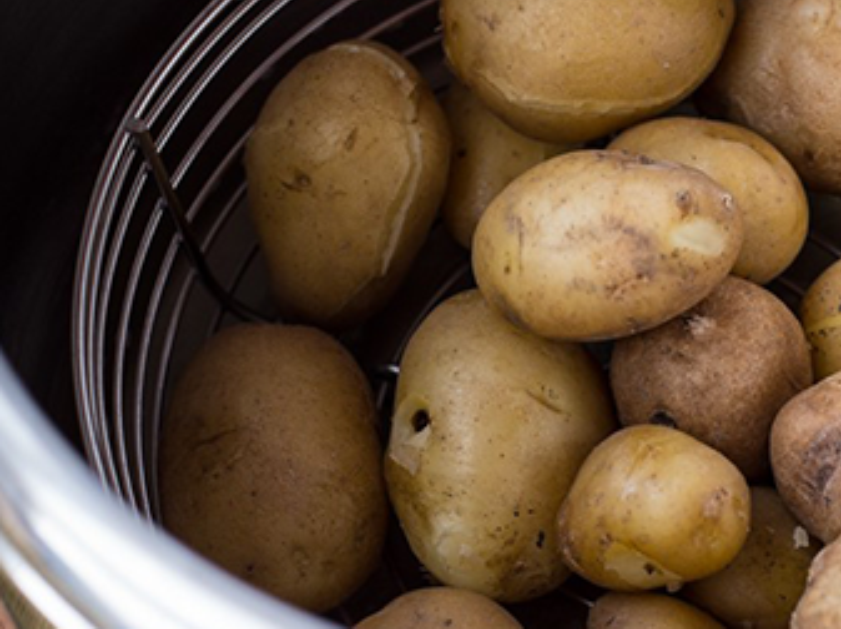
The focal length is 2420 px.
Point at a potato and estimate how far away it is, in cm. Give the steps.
Pixel: (490, 448)
Edge pixels: (482, 298), (487, 595)
Apparent span = √((487 − 482)² + (595 − 298)²) = 297 px
Real span ≈ 6.9 cm
Depth = focal length × real span / apparent span = 2420 × 6.9 / 297 = 56.2 cm
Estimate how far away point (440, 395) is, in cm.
56.1
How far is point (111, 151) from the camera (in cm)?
59.1
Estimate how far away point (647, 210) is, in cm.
53.4
